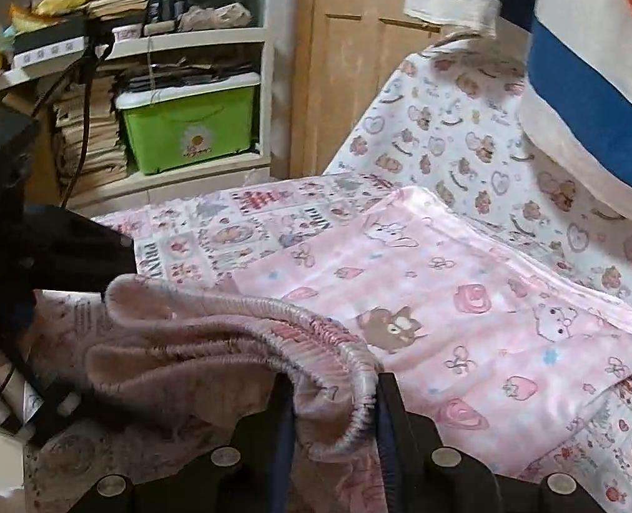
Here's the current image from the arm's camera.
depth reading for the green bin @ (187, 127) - 110 centimetres
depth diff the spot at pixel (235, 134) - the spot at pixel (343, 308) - 97 centimetres
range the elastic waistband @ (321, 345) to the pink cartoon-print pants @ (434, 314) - 16 centimetres
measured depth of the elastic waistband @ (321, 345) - 11 centimetres
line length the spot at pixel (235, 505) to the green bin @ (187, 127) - 120 centimetres
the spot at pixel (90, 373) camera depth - 14 centimetres
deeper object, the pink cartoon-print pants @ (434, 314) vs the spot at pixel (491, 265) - The spot at pixel (491, 265)
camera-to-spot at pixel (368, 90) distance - 95 centimetres
